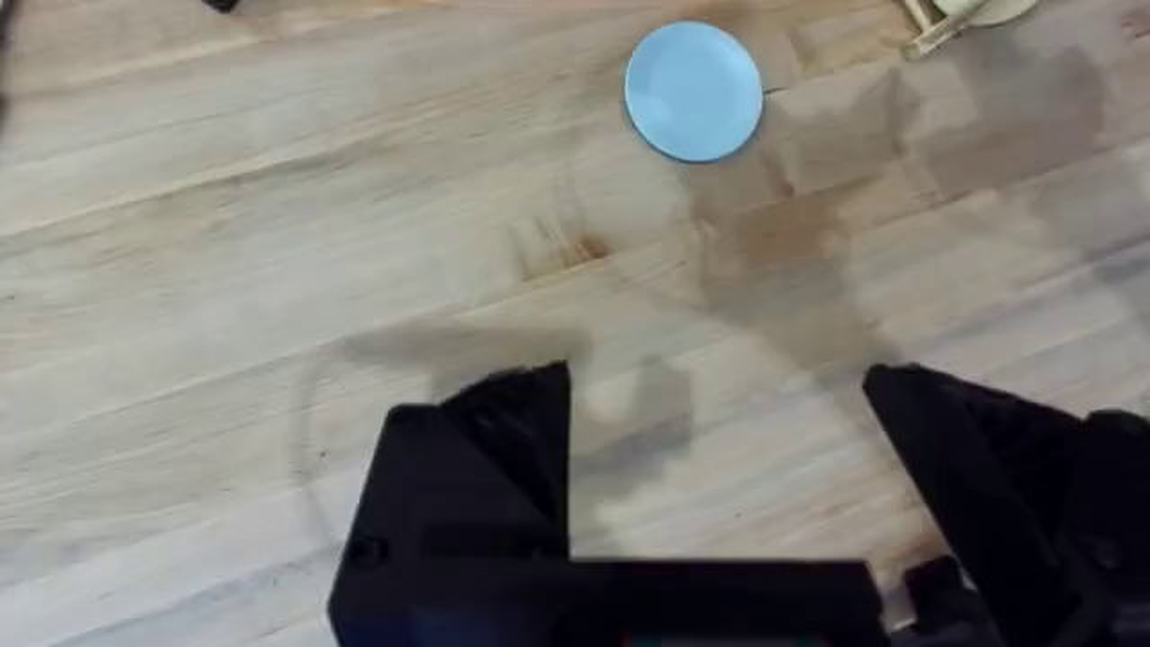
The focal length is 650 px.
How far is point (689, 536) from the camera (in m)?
0.507
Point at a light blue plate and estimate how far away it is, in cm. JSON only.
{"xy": [692, 87], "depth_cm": 53.0}
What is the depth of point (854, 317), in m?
0.542
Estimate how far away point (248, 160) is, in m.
0.478
